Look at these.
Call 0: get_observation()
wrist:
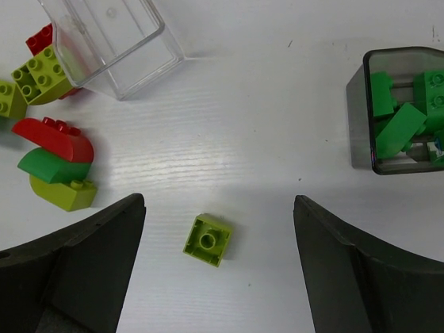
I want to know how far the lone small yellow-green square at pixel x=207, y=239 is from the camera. 26.2 centimeters
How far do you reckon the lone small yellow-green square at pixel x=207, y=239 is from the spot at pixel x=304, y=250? 14.2 centimeters
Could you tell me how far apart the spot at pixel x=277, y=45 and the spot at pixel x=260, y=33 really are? 1.8 centimeters
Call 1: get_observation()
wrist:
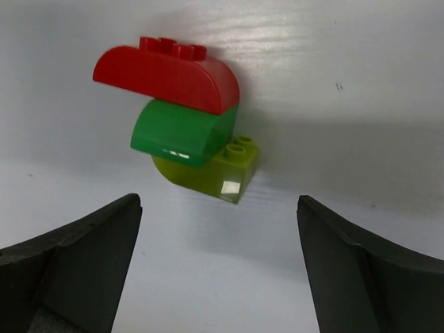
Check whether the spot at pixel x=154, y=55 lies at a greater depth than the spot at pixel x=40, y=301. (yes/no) yes
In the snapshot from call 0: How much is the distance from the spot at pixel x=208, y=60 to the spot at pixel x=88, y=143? 13.1 centimeters
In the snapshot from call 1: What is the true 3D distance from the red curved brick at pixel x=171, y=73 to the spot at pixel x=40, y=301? 9.4 centimeters
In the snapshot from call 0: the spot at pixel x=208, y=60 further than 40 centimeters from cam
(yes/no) no
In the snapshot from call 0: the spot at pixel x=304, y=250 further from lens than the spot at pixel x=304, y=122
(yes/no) no
